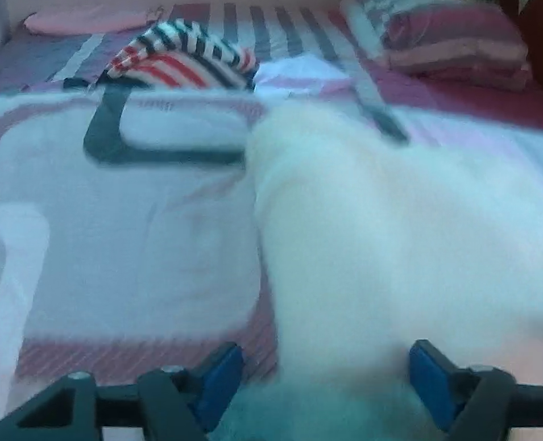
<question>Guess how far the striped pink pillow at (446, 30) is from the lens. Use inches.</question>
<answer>It's about 43 inches away.</answer>
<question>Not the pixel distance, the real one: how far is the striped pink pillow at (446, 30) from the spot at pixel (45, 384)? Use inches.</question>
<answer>Roughly 50 inches in a straight line.</answer>
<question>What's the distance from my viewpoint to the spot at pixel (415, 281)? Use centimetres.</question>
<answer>16 centimetres, roughly.</answer>
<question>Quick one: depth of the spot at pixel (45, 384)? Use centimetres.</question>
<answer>Estimated at 15 centimetres.</answer>
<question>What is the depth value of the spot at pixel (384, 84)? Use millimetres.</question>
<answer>The spot at pixel (384, 84) sits about 1078 millimetres away.</answer>
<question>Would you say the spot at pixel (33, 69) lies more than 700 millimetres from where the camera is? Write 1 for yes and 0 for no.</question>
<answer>1</answer>
